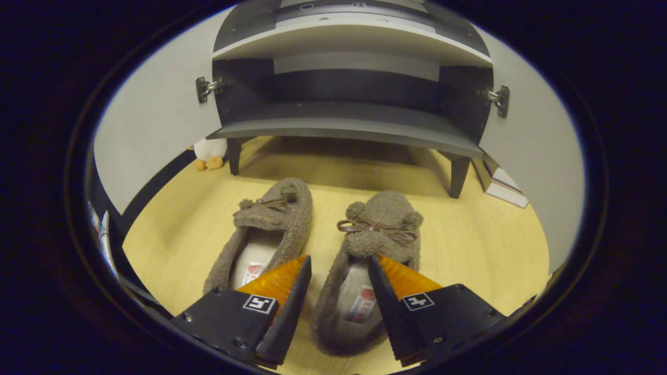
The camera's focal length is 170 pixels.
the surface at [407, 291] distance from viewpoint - 3.0 inches
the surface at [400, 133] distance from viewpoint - 7.3 inches
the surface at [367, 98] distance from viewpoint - 14.1 inches
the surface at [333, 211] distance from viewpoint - 9.3 inches
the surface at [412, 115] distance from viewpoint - 10.5 inches
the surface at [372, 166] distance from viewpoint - 12.5 inches
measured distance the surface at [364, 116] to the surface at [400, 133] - 3.2 inches
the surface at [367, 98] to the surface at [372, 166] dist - 8.6 inches
